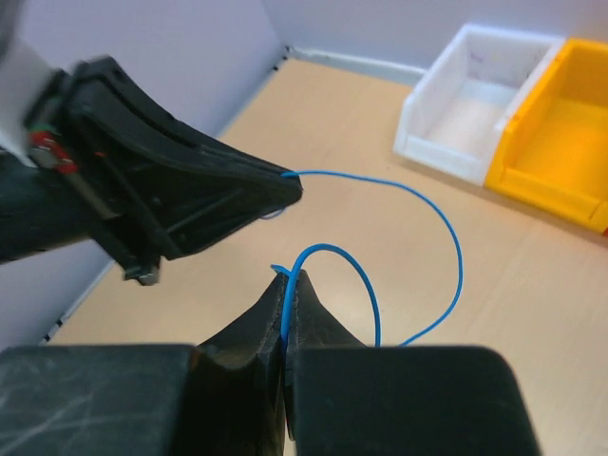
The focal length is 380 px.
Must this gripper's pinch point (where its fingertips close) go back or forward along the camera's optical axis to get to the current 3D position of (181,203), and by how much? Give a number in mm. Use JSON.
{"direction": "forward", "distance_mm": 52}

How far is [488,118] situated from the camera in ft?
1.58

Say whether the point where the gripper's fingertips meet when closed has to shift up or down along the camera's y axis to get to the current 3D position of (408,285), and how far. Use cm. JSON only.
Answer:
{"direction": "down", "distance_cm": 4.3}

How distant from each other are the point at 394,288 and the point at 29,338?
0.61 meters

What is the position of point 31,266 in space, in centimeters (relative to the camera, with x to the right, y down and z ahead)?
(-43.0, 5.6, 58.3)

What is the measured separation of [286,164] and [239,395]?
54.6 cm

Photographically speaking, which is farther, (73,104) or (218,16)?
(218,16)

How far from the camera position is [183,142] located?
193mm

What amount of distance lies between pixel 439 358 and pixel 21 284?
72.2 cm

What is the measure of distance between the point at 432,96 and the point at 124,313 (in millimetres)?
529

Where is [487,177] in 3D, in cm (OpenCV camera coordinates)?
(19.8, -5.8, 40.7)

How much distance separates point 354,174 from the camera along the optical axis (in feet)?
1.72

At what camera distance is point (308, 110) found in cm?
61.8

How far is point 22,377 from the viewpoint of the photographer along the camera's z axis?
3.2 centimetres

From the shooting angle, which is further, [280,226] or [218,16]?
[218,16]

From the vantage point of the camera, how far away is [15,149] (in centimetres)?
14.4

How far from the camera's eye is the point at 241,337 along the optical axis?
0.267 feet

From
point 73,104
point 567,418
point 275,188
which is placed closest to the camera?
point 73,104

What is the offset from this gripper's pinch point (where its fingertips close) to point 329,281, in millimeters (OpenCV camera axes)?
(34, 43, 312)

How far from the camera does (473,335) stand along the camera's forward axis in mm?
376

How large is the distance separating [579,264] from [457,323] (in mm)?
133

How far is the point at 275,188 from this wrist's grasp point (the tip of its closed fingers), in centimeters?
8.0

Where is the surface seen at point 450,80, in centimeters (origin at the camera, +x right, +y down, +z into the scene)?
(19.0, -19.7, 48.9)

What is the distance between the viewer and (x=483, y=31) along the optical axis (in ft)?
1.49

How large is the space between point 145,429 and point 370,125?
56.2cm

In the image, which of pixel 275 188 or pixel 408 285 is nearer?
pixel 275 188

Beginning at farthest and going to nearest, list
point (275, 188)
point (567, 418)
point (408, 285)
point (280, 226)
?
point (280, 226) > point (408, 285) > point (567, 418) > point (275, 188)
